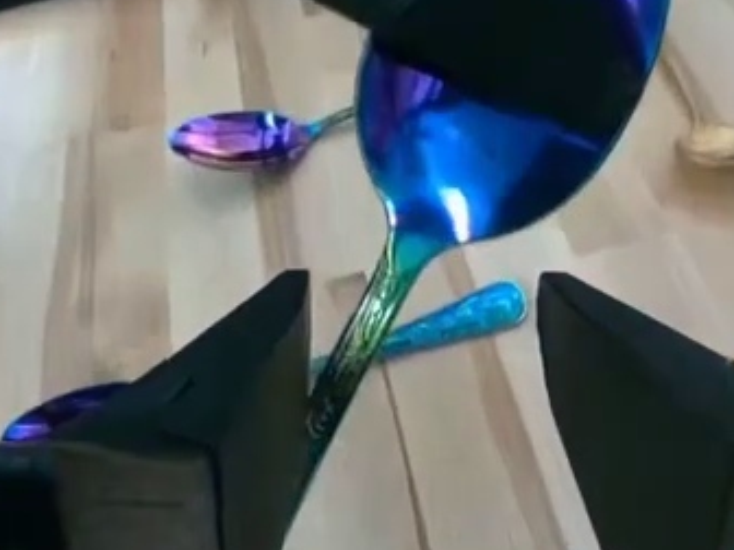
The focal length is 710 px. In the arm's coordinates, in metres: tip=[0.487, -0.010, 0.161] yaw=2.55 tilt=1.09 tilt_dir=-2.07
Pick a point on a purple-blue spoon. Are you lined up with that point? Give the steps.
Purple-blue spoon: pixel (479, 175)
Going straight down, the gripper lands at: (427, 299)
Offset right in the image ≈ 0.010 m
Offset up in the image ≈ 0.012 m
Image right, in the arm's axes = (cos(yaw), sin(yaw)) = (cos(2.55), sin(2.55)) = (-0.830, 0.558)
Image up, in the arm's axes = (-sin(yaw), cos(yaw)) = (-0.558, -0.830)
Move = offset right × image right + offset up × image up = 0.010 × (-0.830, 0.558) + 0.012 × (-0.558, -0.830) = (-0.015, -0.004) m
New position = tip + move = (0.487, -0.010) + (-0.015, -0.004) = (0.472, -0.014) m
Distance to move = √((-0.015)² + (-0.004)²) = 0.016 m
Lined up (within 0.02 m)? 0.016 < 0.02, so yes
